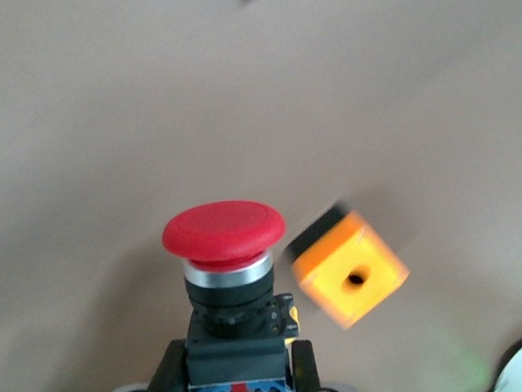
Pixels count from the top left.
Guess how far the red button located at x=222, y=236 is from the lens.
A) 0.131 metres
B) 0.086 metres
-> A
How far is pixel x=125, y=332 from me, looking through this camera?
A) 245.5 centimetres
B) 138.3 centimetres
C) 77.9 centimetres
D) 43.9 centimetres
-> D
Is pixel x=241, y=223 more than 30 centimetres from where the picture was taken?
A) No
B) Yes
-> A
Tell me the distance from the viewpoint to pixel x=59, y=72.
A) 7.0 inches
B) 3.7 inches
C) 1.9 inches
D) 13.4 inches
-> D
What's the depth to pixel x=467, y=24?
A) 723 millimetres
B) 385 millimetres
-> B
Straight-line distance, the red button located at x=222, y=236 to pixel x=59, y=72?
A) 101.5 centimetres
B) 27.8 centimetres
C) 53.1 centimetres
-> B
